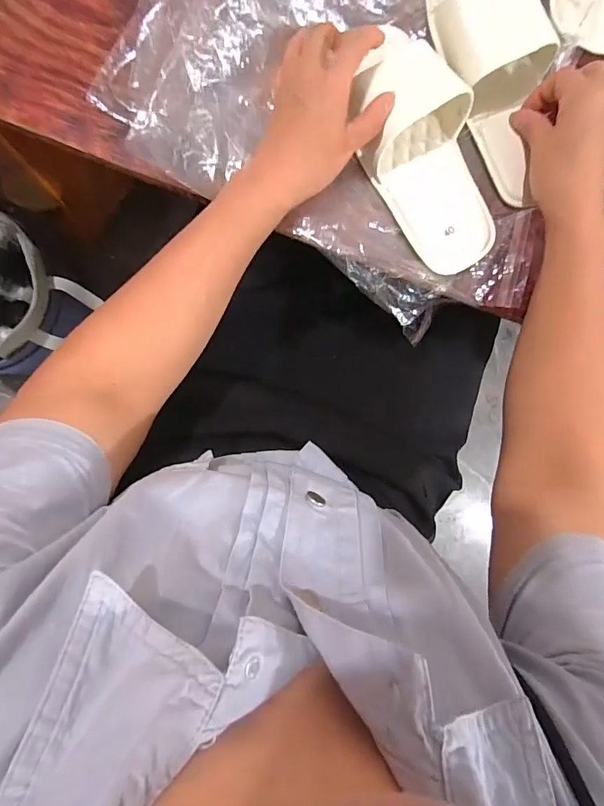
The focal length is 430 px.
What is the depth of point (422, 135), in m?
0.361
